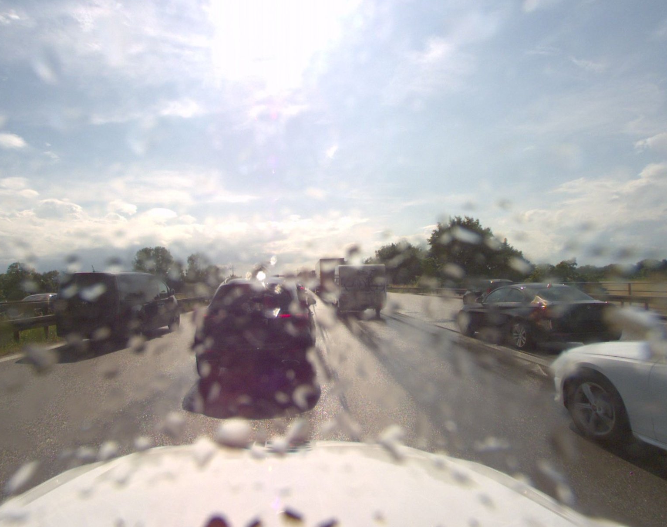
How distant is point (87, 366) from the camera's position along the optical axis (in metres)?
7.47

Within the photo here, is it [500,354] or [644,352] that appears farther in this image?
[500,354]

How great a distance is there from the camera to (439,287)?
50.1 metres

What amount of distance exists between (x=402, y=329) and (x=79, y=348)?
9697mm

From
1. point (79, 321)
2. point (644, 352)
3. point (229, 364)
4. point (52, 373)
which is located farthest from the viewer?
point (79, 321)

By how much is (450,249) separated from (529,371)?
44.5 metres

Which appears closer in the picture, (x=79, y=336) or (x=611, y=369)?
(x=611, y=369)

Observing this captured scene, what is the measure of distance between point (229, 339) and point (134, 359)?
143 inches

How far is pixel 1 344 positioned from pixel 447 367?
1042 cm

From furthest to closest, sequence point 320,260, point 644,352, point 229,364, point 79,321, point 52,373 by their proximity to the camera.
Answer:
point 320,260, point 79,321, point 52,373, point 229,364, point 644,352

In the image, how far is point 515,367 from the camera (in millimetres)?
7839

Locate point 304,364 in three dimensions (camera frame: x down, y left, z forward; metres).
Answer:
(1.42, 0.45, 5.97)

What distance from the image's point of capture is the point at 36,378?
6.34m

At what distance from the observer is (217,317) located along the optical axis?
5.93m

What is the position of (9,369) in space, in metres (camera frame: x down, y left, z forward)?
(1.94, 6.02, 6.95)

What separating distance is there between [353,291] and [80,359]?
12581mm

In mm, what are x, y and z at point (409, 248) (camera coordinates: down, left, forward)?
(-2540, -12469, 76203)

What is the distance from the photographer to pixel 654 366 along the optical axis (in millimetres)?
3753

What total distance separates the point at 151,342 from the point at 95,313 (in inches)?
68.1

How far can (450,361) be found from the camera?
8332mm

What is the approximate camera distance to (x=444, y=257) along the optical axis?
53981 mm

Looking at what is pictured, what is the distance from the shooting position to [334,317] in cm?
1893
